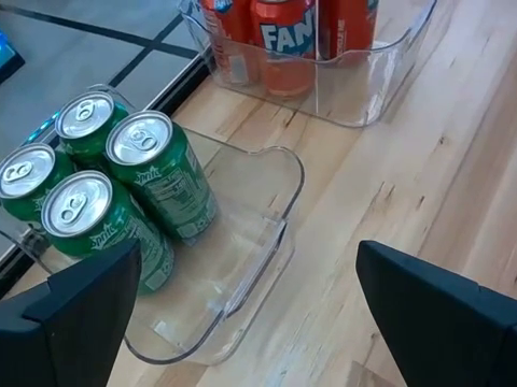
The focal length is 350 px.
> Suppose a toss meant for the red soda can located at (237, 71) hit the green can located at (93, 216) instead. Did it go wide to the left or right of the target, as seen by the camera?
Left
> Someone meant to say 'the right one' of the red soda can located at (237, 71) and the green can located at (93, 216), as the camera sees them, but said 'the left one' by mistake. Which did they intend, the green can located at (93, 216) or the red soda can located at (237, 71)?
The red soda can
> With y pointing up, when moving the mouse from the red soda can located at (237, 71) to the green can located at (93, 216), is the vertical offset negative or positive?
Negative
